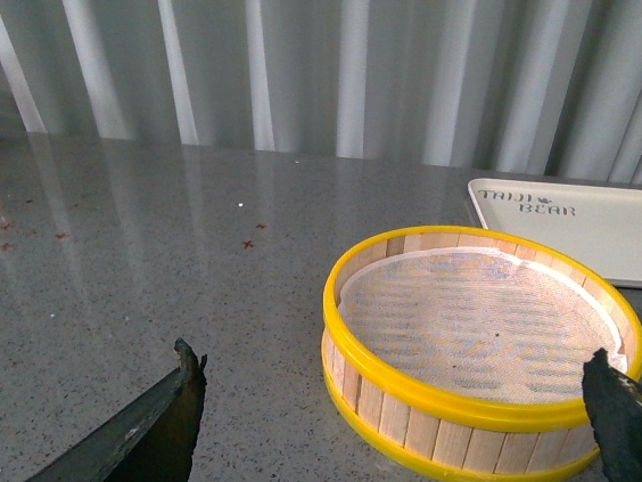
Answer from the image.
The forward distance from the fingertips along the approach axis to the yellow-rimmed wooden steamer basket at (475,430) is 9 centimeters.
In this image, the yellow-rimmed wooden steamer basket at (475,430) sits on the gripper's right.
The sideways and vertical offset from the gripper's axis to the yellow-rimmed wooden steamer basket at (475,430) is 6 centimeters right and 12 centimeters down.
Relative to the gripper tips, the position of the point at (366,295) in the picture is higher.
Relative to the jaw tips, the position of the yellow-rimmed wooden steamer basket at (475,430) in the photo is lower.
